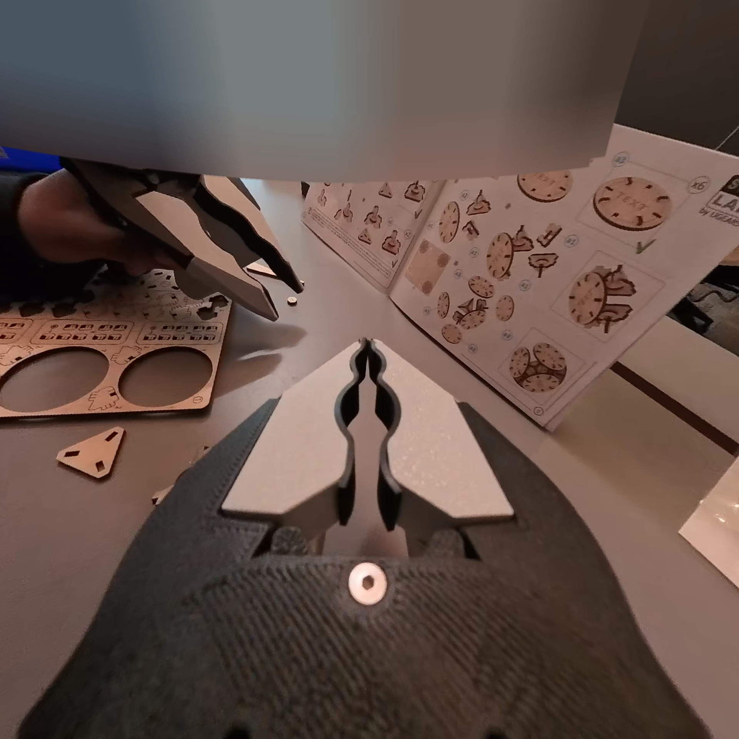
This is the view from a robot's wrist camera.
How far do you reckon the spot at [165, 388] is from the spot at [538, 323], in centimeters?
25.5cm
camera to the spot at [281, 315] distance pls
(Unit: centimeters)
Depth: 26.7cm.
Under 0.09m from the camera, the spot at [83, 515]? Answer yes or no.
No
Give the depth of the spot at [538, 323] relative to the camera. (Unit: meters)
That's 0.218m.
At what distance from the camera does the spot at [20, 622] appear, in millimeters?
It's 121mm away.
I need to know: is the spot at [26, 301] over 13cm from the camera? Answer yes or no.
Yes
